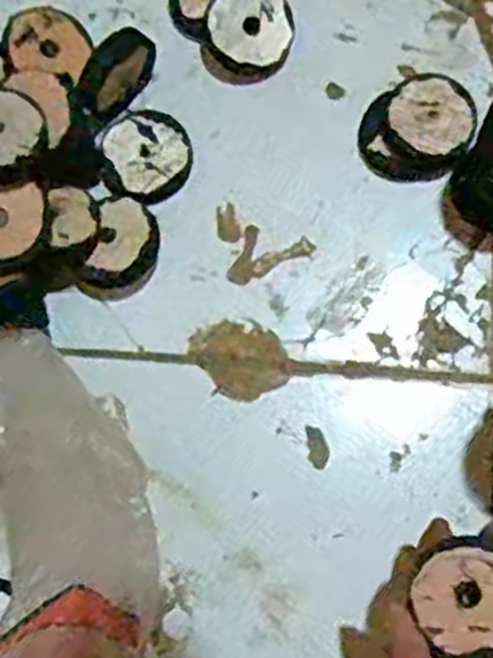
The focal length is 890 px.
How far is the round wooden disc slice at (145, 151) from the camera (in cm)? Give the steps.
Edges: (98, 147), (192, 147)
Real span ≈ 5.3 cm
Span in the image = 192 - 98 = 94 px
Distance = focal length · real span / span in the image = 890 · 5.3 / 94 = 50.2 cm
